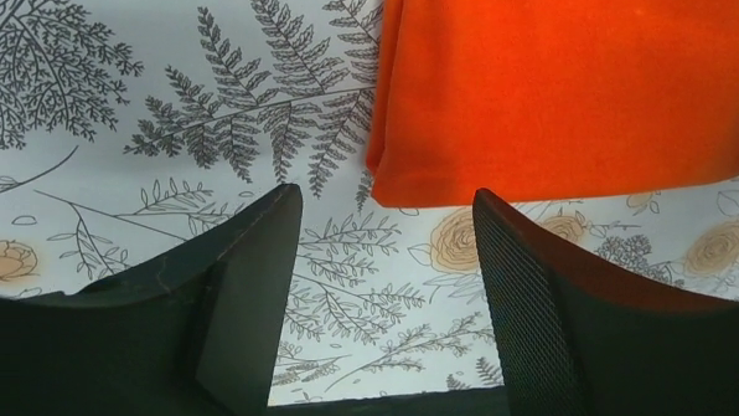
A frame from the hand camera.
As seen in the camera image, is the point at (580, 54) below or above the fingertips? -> above
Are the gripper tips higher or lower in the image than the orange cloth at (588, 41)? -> lower
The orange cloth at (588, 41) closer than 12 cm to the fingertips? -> yes
